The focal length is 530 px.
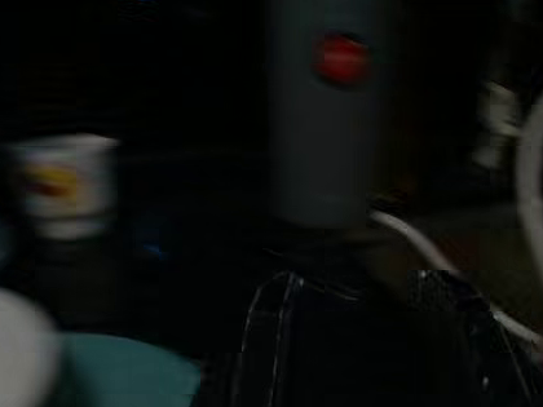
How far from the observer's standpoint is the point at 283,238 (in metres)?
0.50

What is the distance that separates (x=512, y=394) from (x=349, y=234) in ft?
1.56

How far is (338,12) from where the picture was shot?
454mm

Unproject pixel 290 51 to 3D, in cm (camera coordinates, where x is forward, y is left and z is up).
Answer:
(47.7, -1.7, 13.8)

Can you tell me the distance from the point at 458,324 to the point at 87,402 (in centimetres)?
24.5

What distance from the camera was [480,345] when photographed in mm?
76

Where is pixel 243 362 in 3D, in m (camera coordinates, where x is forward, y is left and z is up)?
(0.077, 0.004, -0.023)

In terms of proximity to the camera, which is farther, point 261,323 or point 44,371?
point 44,371

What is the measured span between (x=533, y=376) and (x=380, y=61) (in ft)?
1.45

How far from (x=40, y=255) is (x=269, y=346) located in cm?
43.4

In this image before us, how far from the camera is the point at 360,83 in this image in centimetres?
47.2

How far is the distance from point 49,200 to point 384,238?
1.056ft

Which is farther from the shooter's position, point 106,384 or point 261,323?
point 106,384

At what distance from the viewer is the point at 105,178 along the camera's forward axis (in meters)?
0.50

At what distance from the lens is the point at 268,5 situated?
1.615ft

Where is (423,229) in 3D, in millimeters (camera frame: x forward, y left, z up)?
(567, -167, -28)

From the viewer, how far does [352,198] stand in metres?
0.51

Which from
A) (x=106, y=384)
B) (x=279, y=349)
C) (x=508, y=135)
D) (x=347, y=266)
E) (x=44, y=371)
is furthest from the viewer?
(x=508, y=135)

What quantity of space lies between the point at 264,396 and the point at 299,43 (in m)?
0.43

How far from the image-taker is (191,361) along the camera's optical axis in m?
0.30

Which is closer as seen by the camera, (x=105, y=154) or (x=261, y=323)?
(x=261, y=323)

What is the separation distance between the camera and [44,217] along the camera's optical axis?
0.49 metres

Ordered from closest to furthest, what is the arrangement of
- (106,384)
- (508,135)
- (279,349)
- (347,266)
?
(279,349) < (106,384) < (347,266) < (508,135)
